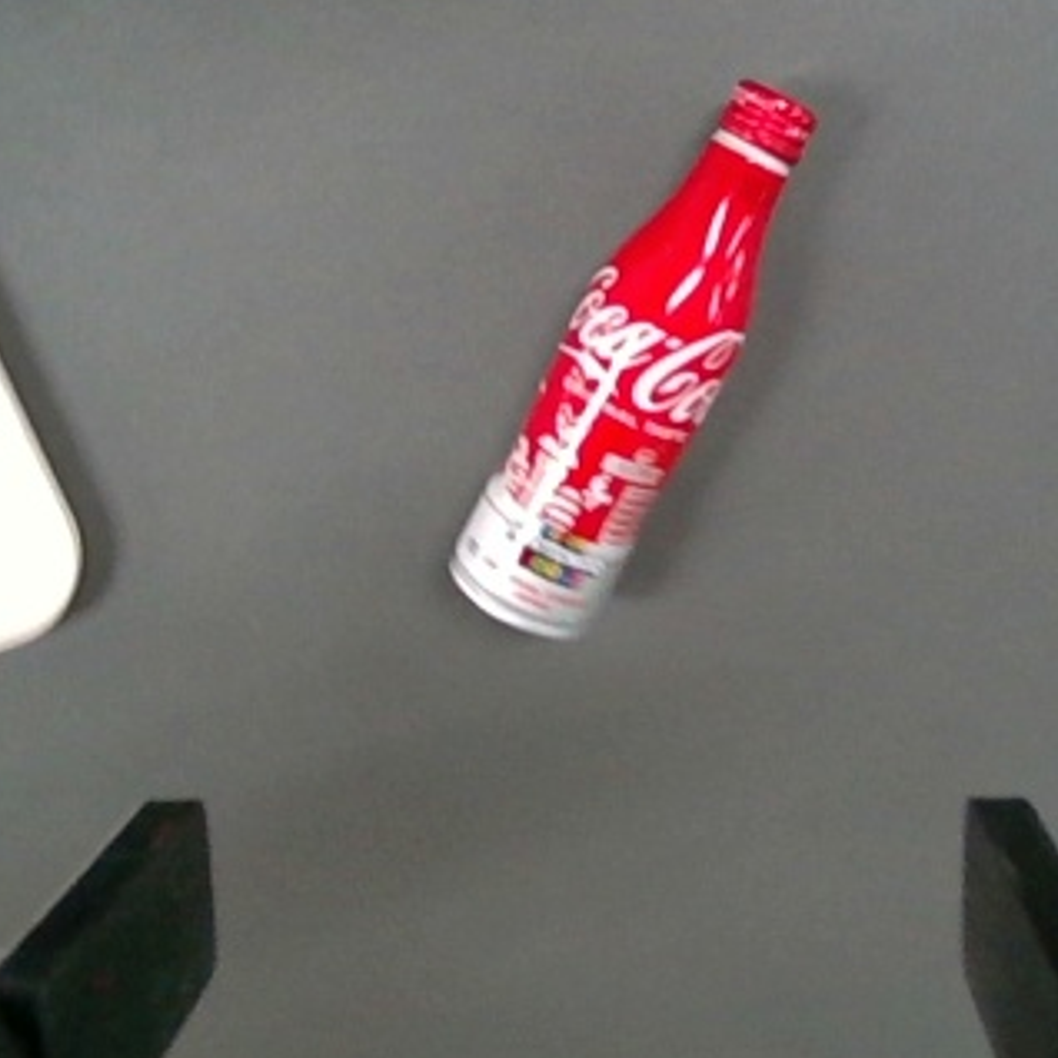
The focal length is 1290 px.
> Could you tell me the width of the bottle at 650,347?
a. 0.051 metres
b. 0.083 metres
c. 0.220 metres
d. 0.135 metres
a
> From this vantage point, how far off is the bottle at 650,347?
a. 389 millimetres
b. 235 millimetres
a
